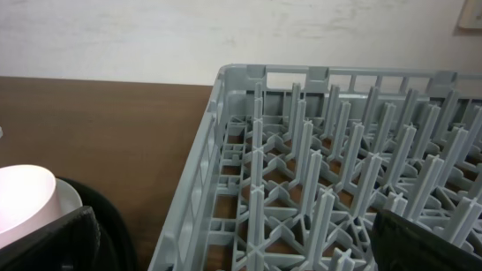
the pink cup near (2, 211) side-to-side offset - Left by 7.0 inches
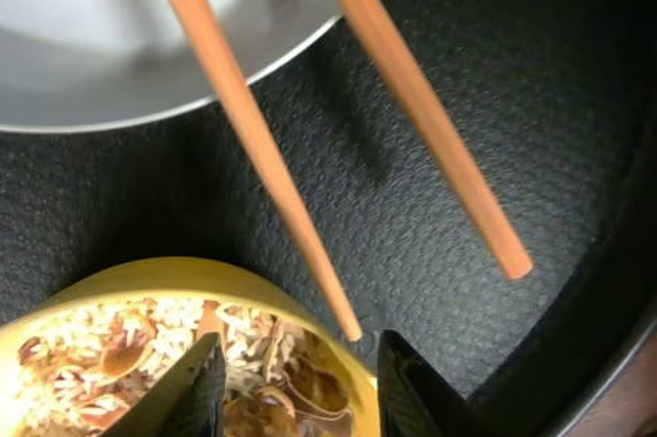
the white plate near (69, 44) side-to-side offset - Left by 2.3 inches
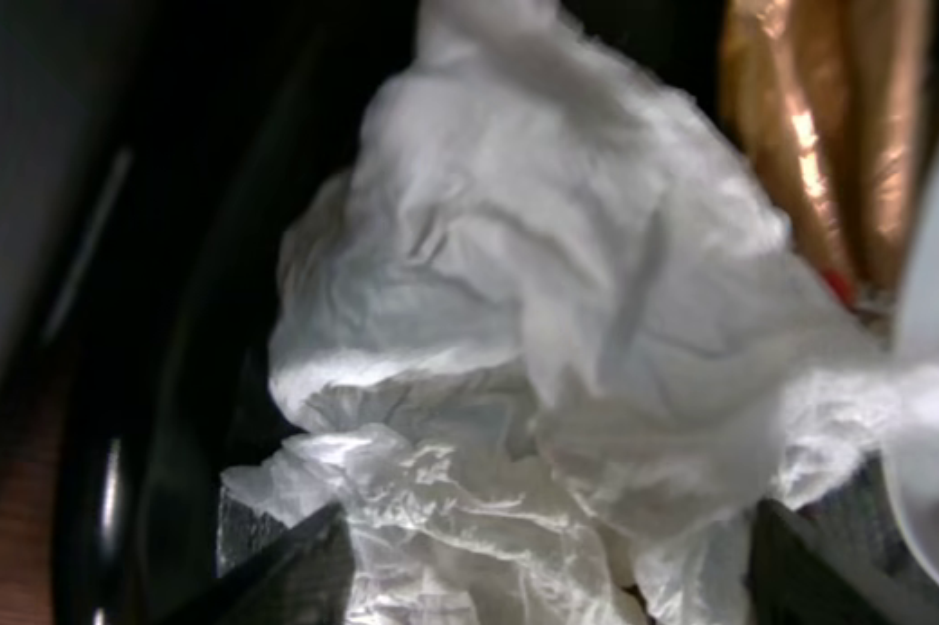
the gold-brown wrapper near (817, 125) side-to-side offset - Right by 1.8 inches
